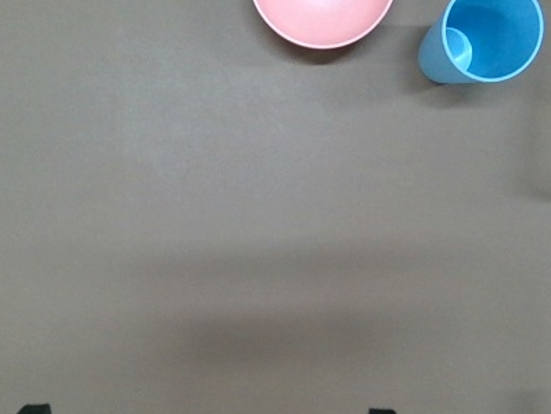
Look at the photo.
the point at (x=321, y=362) observed depth (centimeters)	56.6
estimated depth of the point at (x=479, y=321) (centimeters)	57.2
lens-to-point at (x=248, y=353) distance (centimeters)	56.1
